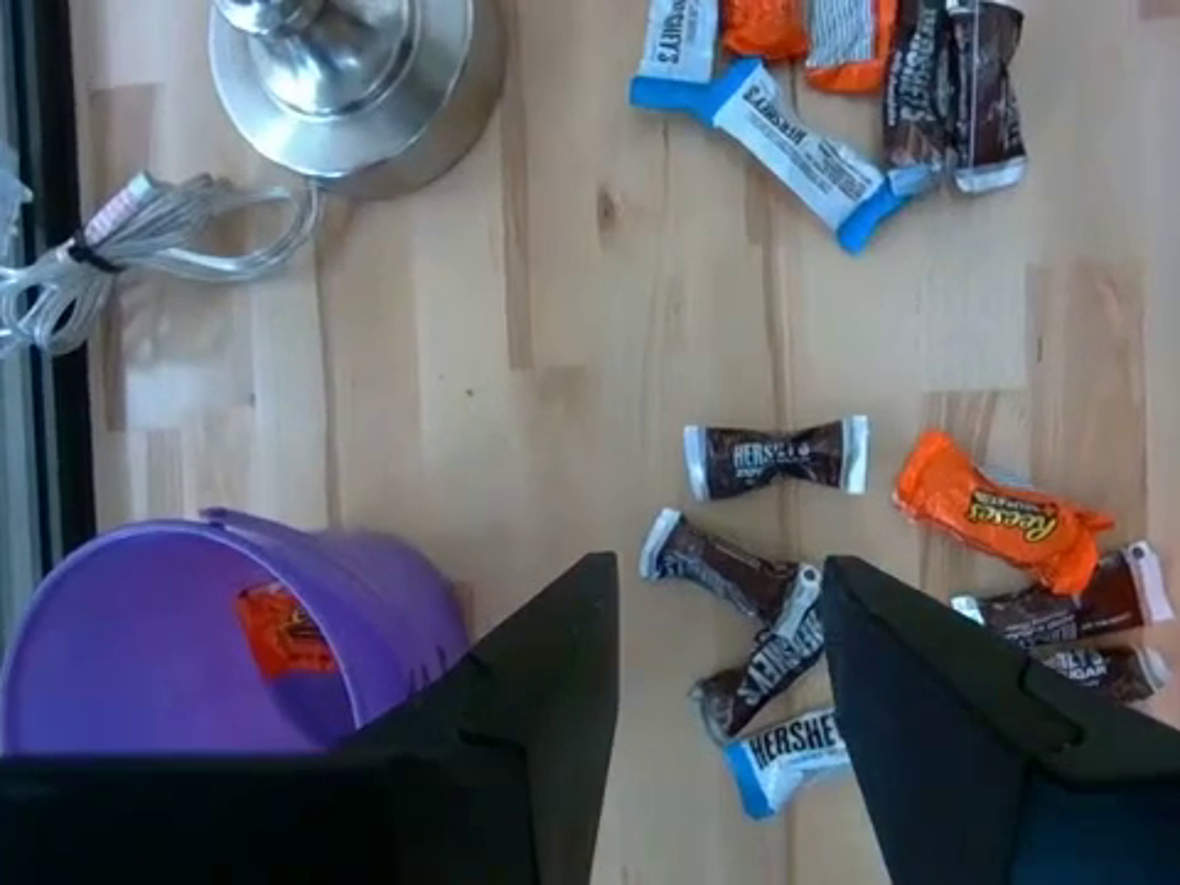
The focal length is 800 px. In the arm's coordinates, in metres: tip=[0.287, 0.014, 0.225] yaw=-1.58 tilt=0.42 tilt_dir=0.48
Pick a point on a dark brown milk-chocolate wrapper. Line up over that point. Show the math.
Dark brown milk-chocolate wrapper: at (738, 458)
Spot straight below the gripper: (789, 504)
Gap right in the image ~ -0.020 m
Gap up in the image ~ 0.020 m
Image right, in the arm's axes = (cos(yaw), sin(yaw)) = (cos(-1.58), sin(-1.58)) = (-0.009, -1.000)
Image up, in the arm's axes = (-sin(yaw), cos(yaw)) = (1.000, -0.009)
Move = gap right * image right + gap up * image up = -0.020 * (-0.009, -1.000) + 0.020 * (1.000, -0.009) = (0.020, 0.020) m
Target = tip + move = (0.287, 0.014) + (0.020, 0.020) = (0.307, 0.034) m
Length of the move = sqrt(0.020**2 + 0.020**2) = 0.028 m
Lined up already (within 0.02 m)? 0.028 >= 0.02, so no
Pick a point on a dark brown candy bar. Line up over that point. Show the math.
Dark brown candy bar: at (689, 554)
Spot straight below the gripper: (789, 504)
Gap right in the image ~ -0.041 m
Gap up in the image ~ -0.020 m
Image right, in the arm's axes = (cos(yaw), sin(yaw)) = (cos(-1.58), sin(-1.58)) = (-0.009, -1.000)
Image up, in the arm's axes = (-sin(yaw), cos(yaw)) = (1.000, -0.009)
Move = gap right * image right + gap up * image up = -0.041 * (-0.009, -1.000) + (-0.020) * (1.000, -0.009) = (-0.020, 0.041) m
Target = tip + move = (0.287, 0.014) + (-0.020, 0.041) = (0.267, 0.055) m
Length of the move = sqrt((-0.020)**2 + 0.041**2) = 0.046 m
Lined up already (within 0.02 m)? 0.046 >= 0.02, so no
